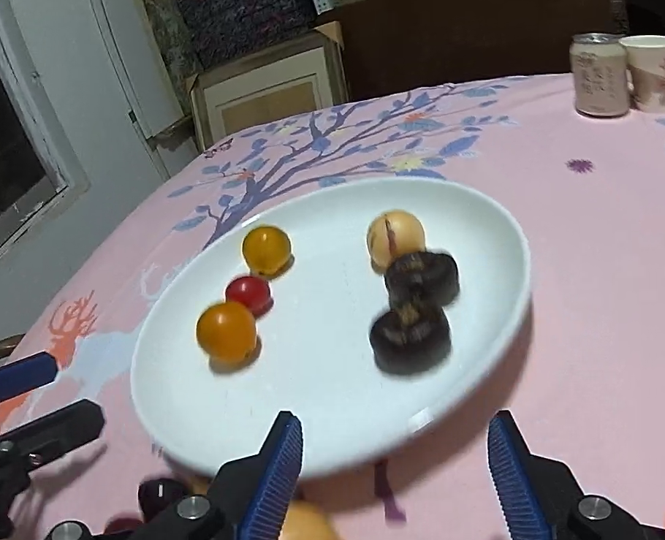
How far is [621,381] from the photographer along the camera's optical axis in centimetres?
18.0

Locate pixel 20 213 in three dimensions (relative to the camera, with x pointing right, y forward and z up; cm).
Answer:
(-103.8, 121.6, 20.8)

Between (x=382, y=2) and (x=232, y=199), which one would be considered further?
(x=382, y=2)

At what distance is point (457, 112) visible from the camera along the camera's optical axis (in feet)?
1.712

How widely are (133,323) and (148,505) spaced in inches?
8.58

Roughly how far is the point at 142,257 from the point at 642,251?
0.482 meters

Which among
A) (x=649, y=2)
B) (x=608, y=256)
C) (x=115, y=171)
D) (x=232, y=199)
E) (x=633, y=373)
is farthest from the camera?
(x=115, y=171)

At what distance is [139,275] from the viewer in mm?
450

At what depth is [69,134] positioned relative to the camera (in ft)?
4.193

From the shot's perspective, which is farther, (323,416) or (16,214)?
(16,214)

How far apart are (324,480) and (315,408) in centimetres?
4.0

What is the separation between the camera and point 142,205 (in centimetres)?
63.3

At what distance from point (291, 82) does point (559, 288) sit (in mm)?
1359

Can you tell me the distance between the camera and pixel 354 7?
4.102 feet

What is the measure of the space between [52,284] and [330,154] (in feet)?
3.793

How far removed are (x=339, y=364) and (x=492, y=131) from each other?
333 mm

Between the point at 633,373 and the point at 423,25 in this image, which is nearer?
the point at 633,373

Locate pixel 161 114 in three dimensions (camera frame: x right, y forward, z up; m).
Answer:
(-0.673, 1.581, 0.602)

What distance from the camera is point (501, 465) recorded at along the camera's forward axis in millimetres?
95

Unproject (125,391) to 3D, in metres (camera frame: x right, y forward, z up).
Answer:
(-0.162, 0.311, -0.088)

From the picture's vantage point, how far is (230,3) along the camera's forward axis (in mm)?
1469

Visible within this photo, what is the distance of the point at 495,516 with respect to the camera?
156mm

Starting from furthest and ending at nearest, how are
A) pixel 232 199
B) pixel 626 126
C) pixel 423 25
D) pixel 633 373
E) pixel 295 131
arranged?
pixel 423 25, pixel 295 131, pixel 232 199, pixel 626 126, pixel 633 373
